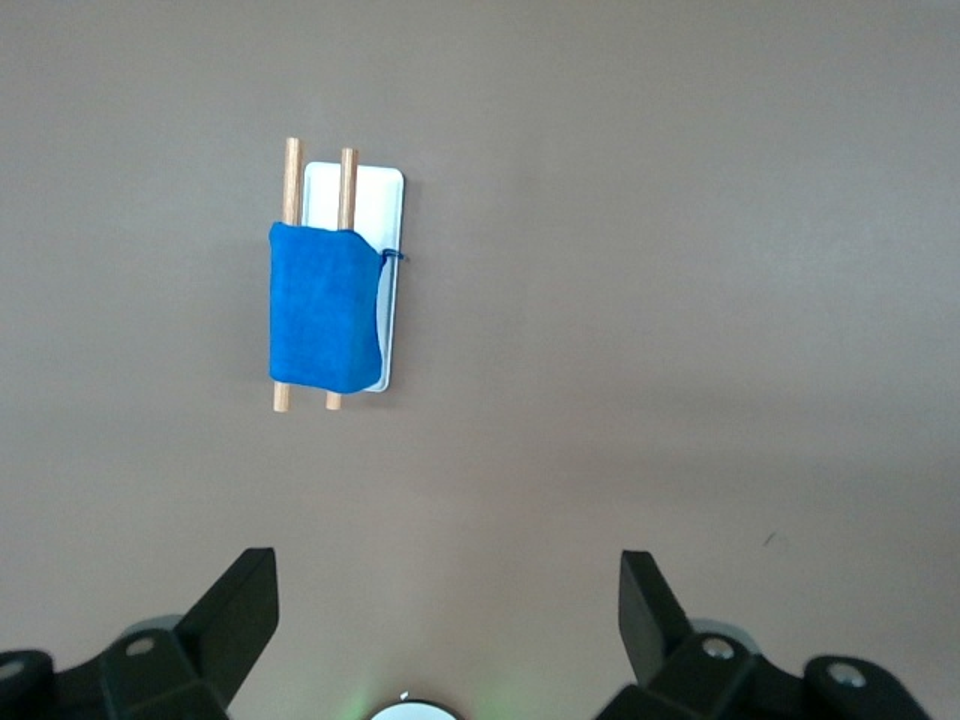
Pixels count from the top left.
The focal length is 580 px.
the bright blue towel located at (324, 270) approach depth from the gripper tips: 36 centimetres
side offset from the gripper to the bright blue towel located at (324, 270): left by 13 centimetres
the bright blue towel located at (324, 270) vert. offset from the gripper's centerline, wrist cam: up by 12 centimetres
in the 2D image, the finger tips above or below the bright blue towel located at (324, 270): below
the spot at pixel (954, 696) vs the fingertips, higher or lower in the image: lower
